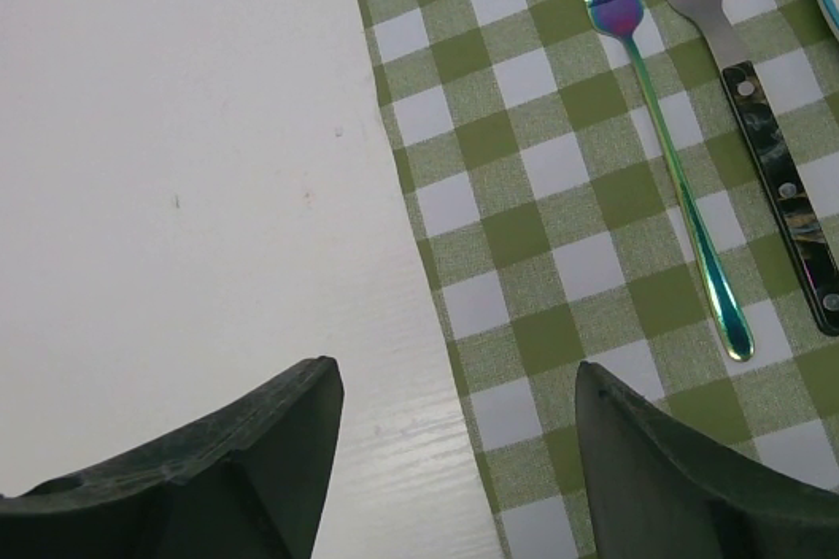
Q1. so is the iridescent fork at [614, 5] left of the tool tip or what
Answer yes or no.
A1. no

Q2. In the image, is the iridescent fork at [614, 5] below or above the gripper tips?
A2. In the image, the iridescent fork at [614, 5] is above the gripper tips.

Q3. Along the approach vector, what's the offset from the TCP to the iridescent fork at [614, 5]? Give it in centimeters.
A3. Looks like 20.2 centimeters.

